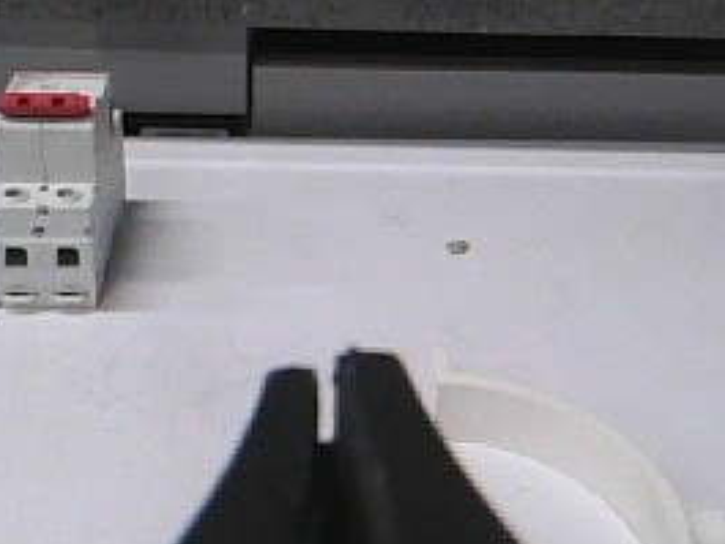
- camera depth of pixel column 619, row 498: 39.9 centimetres
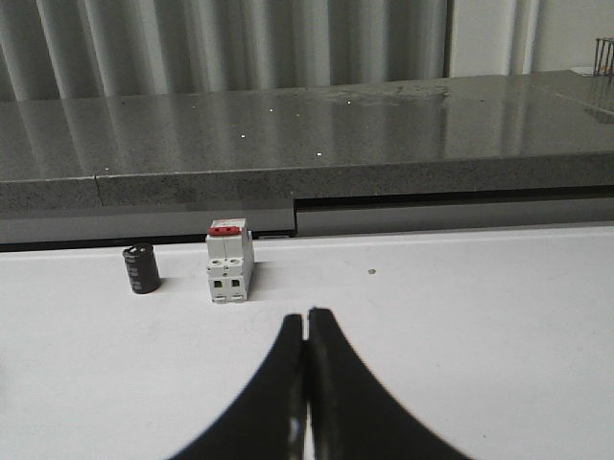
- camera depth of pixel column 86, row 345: 42.9 centimetres
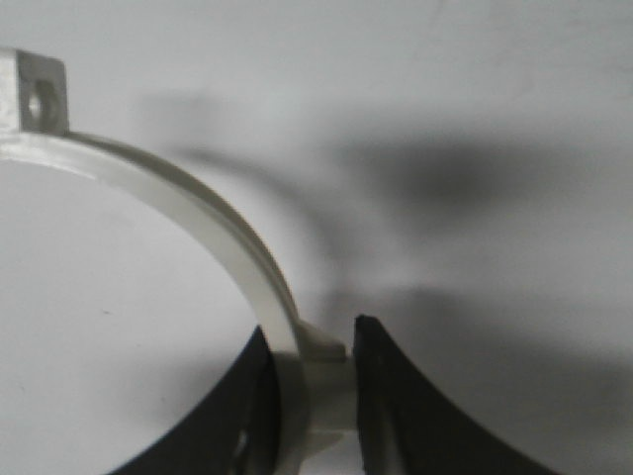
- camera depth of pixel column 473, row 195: 15.2 centimetres
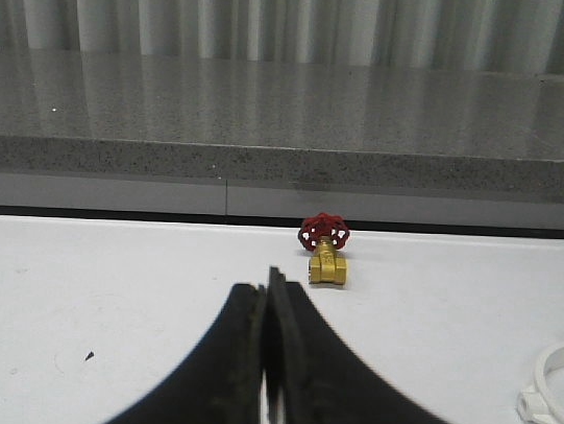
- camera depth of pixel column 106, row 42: 106.5 centimetres
